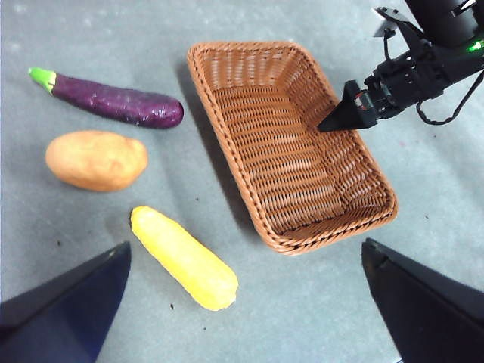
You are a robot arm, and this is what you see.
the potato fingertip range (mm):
245
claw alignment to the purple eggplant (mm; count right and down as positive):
(-146, -20)
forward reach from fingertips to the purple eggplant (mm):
288
